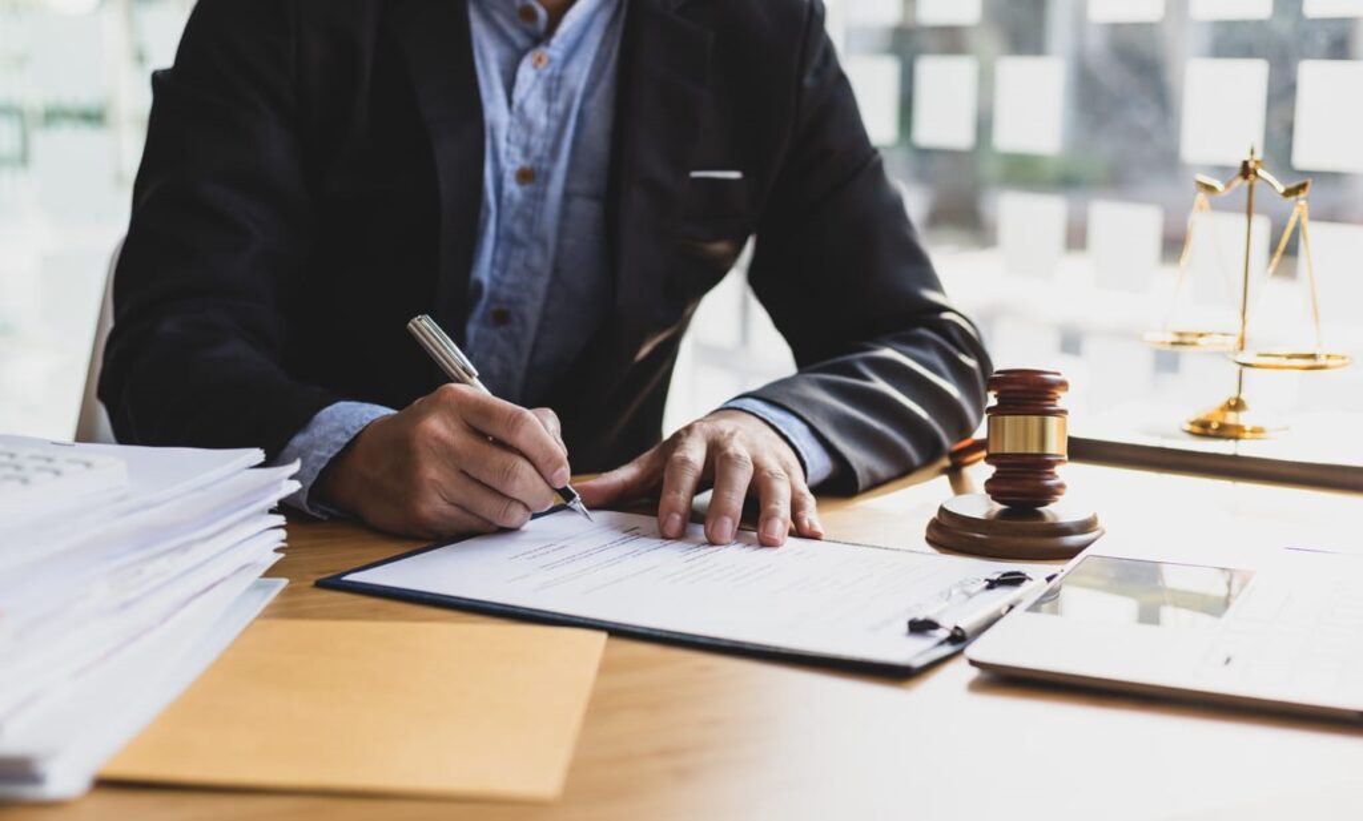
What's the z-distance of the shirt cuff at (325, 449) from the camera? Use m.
1.145 meters

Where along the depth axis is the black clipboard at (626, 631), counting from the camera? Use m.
0.933 meters

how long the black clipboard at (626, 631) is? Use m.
0.284 meters

